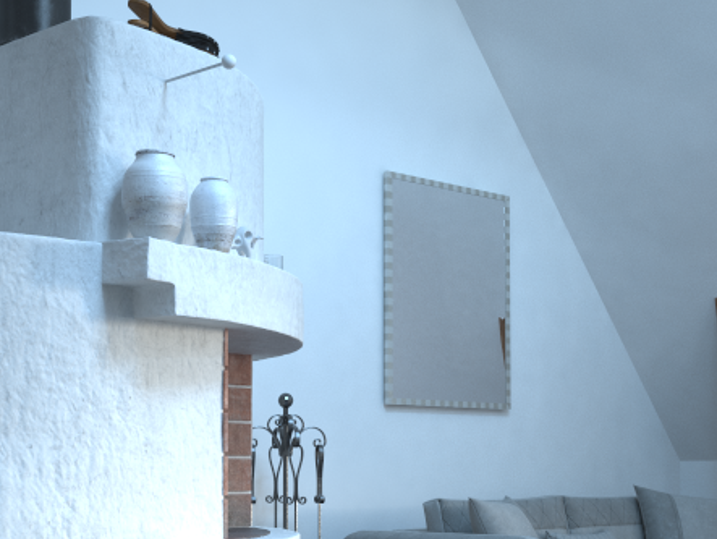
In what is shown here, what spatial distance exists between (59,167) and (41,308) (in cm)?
53

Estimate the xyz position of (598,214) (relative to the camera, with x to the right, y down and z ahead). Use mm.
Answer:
(1368, -311, 8225)

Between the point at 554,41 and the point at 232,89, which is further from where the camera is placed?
the point at 554,41

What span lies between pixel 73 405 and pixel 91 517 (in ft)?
1.11

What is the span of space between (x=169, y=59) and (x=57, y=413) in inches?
49.2

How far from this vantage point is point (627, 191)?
26.3 ft

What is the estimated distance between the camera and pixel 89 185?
4491 mm

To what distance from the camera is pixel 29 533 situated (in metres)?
4.11

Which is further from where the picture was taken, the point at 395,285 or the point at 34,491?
the point at 395,285

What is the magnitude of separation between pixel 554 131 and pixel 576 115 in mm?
200

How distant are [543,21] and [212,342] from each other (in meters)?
3.58

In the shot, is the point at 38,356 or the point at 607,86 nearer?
the point at 38,356

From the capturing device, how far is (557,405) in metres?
8.21

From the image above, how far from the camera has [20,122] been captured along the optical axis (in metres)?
4.76

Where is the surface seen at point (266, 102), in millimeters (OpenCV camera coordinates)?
(-433, -779, 6872)

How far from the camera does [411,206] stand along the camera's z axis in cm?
746

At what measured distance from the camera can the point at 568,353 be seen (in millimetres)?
8326

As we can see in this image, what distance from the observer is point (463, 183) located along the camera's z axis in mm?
7814

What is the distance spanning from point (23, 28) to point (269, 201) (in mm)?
1696

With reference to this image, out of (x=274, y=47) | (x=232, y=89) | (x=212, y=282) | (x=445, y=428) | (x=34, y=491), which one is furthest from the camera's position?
(x=445, y=428)

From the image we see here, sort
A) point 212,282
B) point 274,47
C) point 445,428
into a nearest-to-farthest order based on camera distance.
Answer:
1. point 212,282
2. point 274,47
3. point 445,428

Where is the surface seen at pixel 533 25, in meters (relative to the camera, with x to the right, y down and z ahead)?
(0.93, -1.28, 7.71)

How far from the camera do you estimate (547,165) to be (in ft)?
27.0
